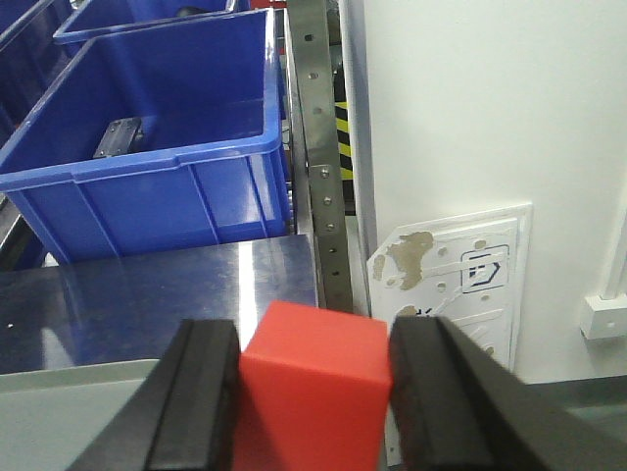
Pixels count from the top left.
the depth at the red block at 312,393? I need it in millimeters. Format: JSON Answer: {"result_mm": 94}
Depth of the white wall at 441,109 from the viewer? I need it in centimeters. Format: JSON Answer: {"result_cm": 75.8}
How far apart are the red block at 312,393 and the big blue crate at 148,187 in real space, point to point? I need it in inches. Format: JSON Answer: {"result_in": 20.6}
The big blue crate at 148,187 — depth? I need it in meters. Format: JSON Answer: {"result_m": 0.575}
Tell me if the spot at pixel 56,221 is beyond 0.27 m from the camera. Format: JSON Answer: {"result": true}
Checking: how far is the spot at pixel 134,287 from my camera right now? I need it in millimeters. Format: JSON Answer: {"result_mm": 570}
